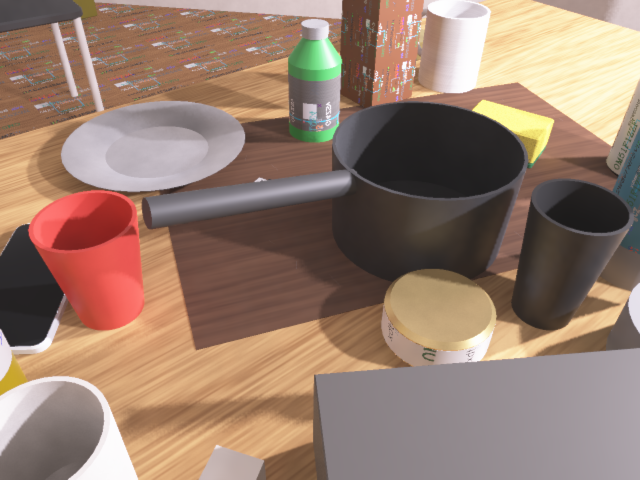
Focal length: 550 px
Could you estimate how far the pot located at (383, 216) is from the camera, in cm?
It's about 44.8 centimetres away.
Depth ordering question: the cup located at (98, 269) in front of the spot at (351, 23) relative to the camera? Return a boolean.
True
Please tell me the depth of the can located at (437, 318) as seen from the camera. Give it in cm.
I'd say 41.1 centimetres.
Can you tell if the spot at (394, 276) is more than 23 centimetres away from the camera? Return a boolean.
True
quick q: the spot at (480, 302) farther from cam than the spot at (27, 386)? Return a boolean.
True
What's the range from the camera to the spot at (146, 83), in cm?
The spot at (146, 83) sits about 249.7 centimetres away.
